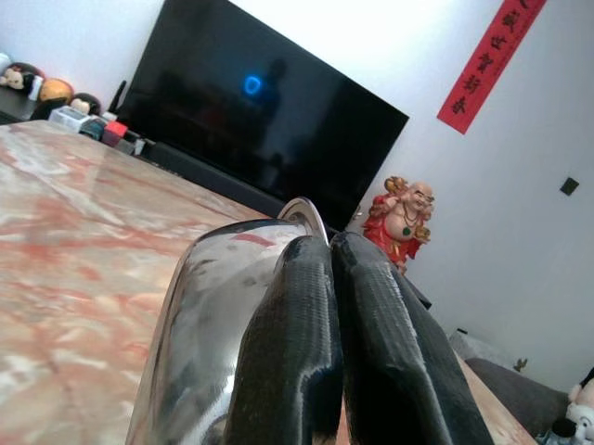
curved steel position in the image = (200,343)
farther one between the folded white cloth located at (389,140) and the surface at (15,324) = Not in view
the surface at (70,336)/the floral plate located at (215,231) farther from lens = Not in view
